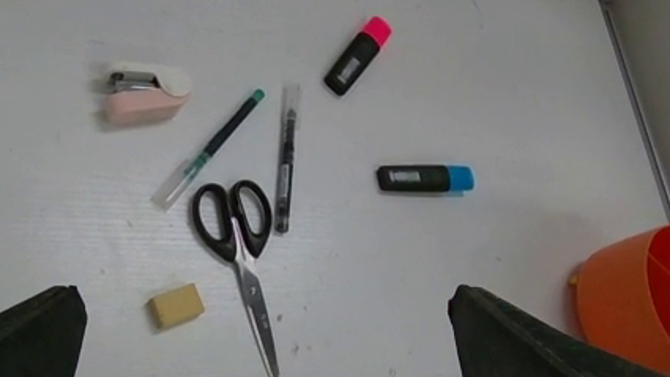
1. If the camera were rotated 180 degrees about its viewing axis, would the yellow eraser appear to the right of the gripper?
yes
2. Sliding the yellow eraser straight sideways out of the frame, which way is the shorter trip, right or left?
left
